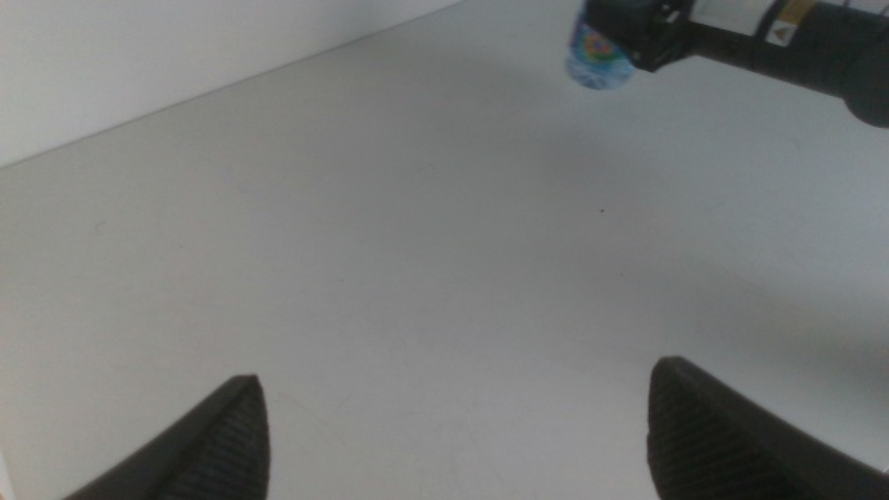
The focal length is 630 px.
Prompt: How far is the fingertip position from the bottle @ 600,68, in cm?
Response: 44.1 cm

